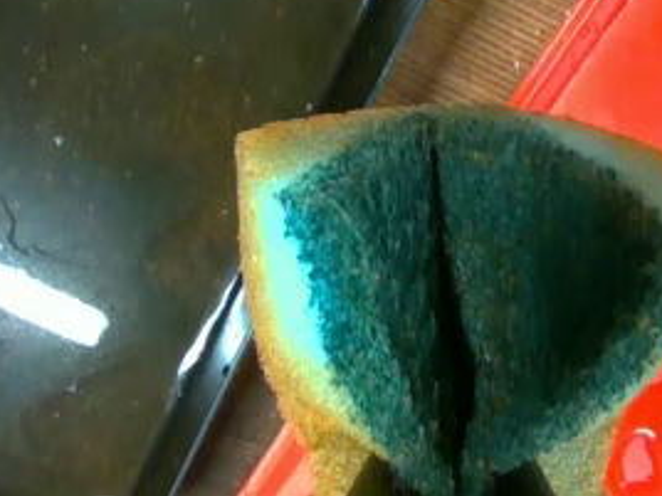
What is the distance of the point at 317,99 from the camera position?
204mm

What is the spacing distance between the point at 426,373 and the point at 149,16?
0.148 meters

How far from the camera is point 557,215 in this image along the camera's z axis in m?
0.083

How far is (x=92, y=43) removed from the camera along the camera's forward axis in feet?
0.671

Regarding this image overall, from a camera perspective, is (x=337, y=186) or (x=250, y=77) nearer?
(x=337, y=186)

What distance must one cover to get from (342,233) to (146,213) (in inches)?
5.81

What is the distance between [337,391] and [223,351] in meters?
0.156

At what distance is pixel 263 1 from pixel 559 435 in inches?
5.77

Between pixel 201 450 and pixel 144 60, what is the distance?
0.116 m

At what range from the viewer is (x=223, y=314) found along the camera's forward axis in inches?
9.10

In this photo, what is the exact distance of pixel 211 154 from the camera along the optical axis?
0.698 ft

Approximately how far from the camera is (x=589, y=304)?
0.080m

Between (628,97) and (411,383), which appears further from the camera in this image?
(628,97)

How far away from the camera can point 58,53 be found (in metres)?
0.206

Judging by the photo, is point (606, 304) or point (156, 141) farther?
point (156, 141)

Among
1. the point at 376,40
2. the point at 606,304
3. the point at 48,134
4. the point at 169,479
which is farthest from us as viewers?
the point at 169,479

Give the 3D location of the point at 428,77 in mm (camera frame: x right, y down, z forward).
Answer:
(25, -44, 202)

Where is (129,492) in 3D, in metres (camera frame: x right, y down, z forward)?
(-0.059, 0.073, 0.258)

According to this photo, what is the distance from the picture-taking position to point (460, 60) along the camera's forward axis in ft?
0.655

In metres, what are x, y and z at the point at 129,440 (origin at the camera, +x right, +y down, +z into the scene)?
(-0.057, 0.056, 0.251)

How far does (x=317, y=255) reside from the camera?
83 mm

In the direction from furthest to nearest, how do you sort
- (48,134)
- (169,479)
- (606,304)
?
1. (169,479)
2. (48,134)
3. (606,304)
